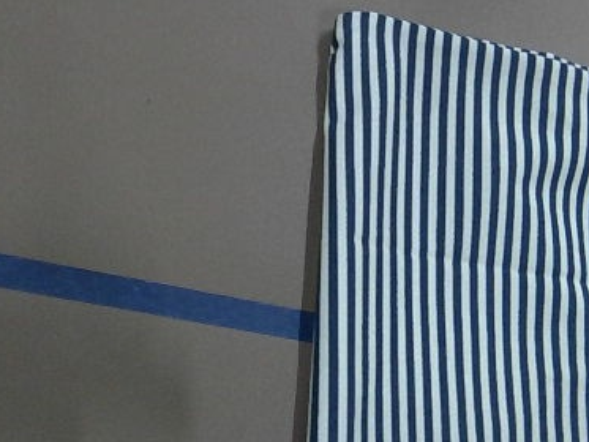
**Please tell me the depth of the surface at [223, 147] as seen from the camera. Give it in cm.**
25.1 cm

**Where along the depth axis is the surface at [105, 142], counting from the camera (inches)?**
9.4 in

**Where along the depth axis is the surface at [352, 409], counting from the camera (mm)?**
237 mm

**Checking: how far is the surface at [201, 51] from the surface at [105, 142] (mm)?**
50 mm

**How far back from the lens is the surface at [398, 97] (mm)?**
277 mm

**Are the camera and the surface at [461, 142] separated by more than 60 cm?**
No

